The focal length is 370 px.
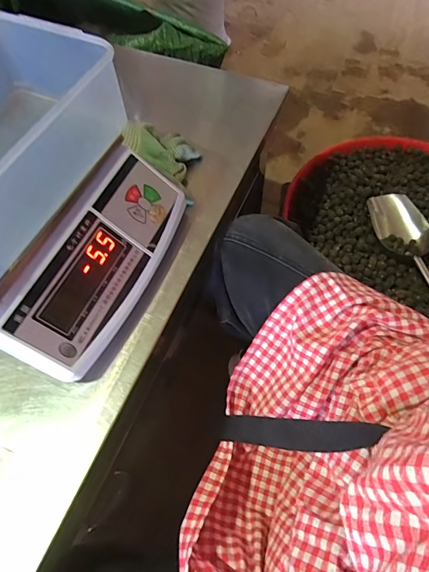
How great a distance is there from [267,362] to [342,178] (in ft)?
1.868

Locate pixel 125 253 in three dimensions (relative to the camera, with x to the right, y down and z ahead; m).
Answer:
(-0.104, -0.038, 0.435)

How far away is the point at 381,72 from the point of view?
1.602 m

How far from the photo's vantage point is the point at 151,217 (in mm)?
460

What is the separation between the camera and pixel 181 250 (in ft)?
1.610

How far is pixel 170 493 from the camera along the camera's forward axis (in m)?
0.811

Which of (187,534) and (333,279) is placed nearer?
(187,534)

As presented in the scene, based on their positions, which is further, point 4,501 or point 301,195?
point 301,195

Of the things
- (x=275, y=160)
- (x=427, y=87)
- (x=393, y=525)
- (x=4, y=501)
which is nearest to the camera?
(x=393, y=525)

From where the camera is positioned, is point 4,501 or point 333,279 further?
point 333,279

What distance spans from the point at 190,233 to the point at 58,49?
254mm

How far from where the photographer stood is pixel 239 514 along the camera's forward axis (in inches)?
17.46

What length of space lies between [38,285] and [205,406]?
0.647 meters

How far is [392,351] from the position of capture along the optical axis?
421 mm

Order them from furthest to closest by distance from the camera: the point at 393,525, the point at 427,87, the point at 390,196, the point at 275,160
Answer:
1. the point at 427,87
2. the point at 275,160
3. the point at 390,196
4. the point at 393,525

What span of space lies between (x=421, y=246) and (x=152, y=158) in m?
0.583

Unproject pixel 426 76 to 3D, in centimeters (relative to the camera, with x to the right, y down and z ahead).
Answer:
(89.4, -88.5, 157.6)

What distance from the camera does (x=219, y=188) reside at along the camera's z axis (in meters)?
0.536

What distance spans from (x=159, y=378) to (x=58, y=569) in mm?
539

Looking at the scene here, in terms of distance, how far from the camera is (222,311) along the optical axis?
0.543m

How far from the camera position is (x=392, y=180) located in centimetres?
86.3

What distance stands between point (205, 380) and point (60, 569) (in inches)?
23.05

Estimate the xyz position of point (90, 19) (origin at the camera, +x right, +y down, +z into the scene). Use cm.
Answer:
(-37.6, -80.4, 112.9)
